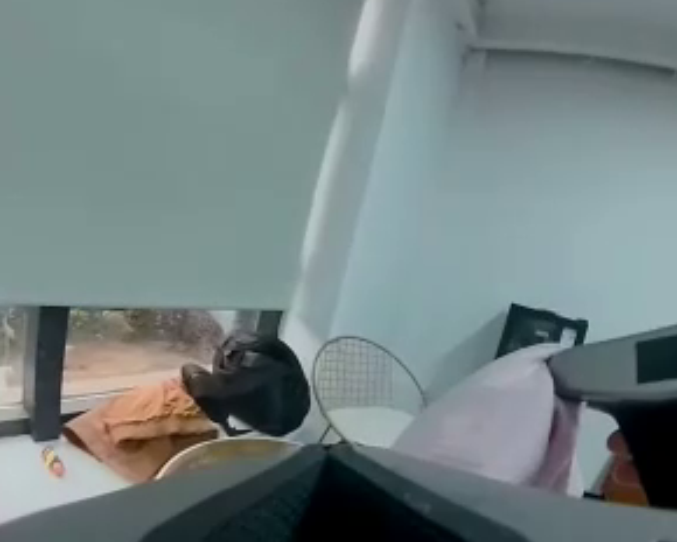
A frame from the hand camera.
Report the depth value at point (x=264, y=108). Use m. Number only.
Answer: 1.078
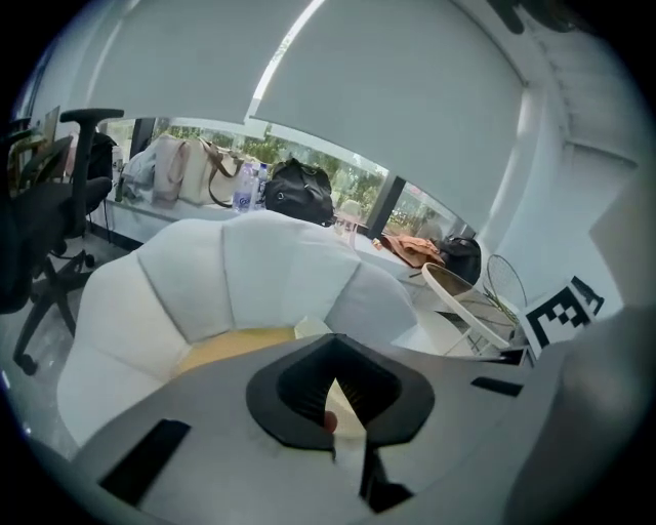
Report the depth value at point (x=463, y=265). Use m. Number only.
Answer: 0.840
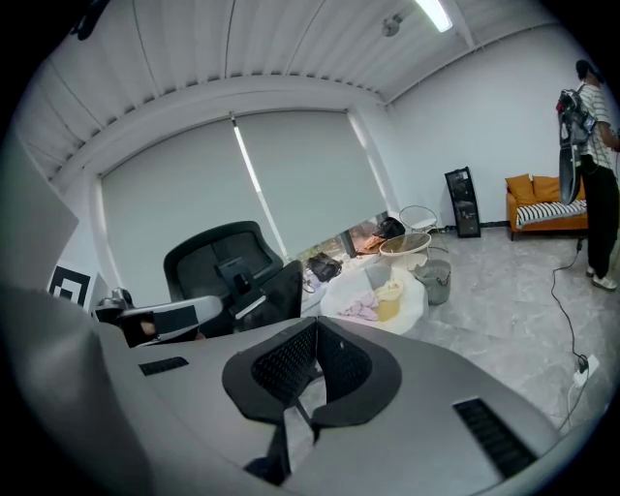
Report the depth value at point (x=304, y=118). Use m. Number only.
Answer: 1.526
